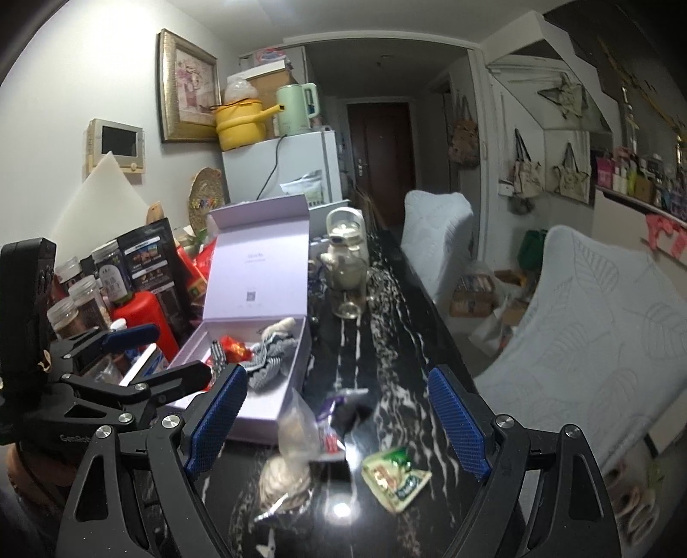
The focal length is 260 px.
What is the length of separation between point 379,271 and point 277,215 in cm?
33.9

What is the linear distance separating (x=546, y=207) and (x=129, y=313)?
2.579 meters

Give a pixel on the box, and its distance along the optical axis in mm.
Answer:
[262, 423], 280 mm

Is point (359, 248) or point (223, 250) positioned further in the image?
point (359, 248)

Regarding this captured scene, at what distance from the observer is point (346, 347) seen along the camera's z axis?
47.2 cm

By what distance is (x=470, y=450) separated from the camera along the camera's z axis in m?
0.069

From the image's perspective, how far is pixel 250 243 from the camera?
1.778 ft

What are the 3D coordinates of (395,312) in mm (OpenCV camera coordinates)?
(123, 42, 557)

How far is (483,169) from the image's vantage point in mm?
1585

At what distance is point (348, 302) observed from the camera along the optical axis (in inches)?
22.01

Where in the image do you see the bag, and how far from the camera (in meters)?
[296,429], 0.255 meters

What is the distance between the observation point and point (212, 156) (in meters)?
1.043

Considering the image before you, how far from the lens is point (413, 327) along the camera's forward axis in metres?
0.500

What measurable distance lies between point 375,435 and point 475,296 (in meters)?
1.583

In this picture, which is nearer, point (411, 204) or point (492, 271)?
point (411, 204)

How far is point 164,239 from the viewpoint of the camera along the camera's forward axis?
18.32 inches

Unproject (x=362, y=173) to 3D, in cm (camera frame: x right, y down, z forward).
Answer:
(35.6, -178.9, 366.3)

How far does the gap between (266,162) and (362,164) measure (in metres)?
2.994

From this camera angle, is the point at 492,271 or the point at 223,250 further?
the point at 492,271
